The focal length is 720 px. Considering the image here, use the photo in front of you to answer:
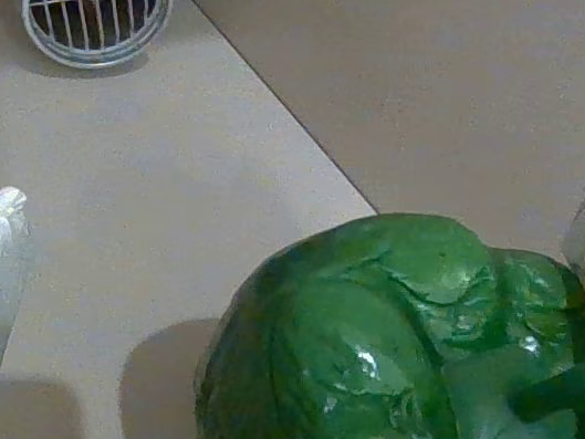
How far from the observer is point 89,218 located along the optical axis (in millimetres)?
231

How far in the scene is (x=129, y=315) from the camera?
0.211m

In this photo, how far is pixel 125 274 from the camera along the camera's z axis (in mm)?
220

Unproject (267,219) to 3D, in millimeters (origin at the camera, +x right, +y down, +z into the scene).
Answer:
(-9, 0, 247)

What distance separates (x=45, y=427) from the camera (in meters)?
0.184

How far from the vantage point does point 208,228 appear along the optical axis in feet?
0.784

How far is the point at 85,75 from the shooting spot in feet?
0.906

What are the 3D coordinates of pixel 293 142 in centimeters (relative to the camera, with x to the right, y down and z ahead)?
(0.0, -2.9, 27.5)

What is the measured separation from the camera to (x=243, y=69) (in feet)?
0.980

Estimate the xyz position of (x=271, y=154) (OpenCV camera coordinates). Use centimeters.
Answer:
(-0.8, -2.4, 26.8)

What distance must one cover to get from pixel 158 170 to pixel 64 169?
0.106 ft

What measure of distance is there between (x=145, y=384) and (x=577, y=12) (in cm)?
14.8

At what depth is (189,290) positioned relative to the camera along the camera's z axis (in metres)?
0.221

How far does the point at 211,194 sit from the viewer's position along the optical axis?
250mm

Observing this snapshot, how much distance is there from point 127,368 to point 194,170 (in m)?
0.083
